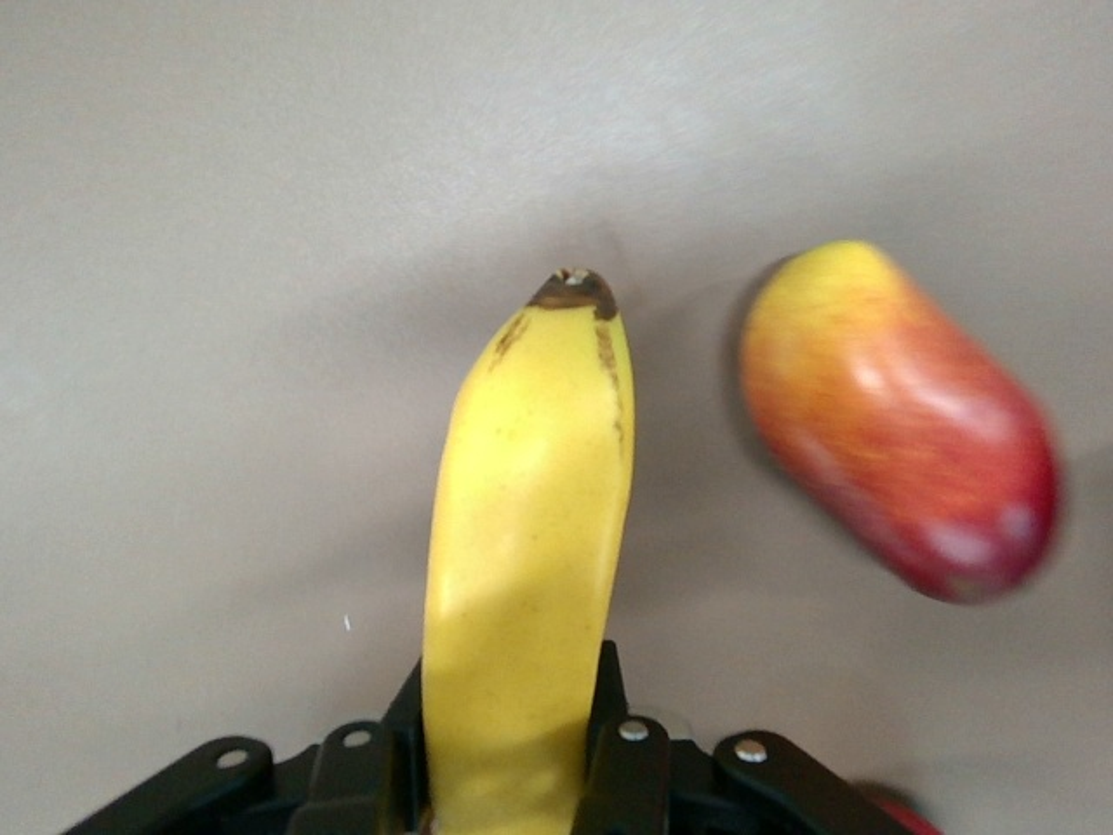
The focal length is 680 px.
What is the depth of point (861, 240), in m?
0.210
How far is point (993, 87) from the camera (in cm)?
19.5
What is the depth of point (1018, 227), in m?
0.207
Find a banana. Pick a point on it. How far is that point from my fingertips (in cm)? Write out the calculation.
Where the fingertips would meet: pixel (519, 679), depth ≈ 16.4 cm
Banana: pixel (531, 503), depth ≈ 11.5 cm
Forward = object depth − fingertip depth = 11.5 − 16.4 = -4.9 cm
Right of the fingertips ≈ 0.5 cm
Down from the fingertips ≈ -4.9 cm
Straight-line distance = √(forward² + right² + down²) = √((-4.9)² + 0.5² + (-4.9)²) = 6.9 cm
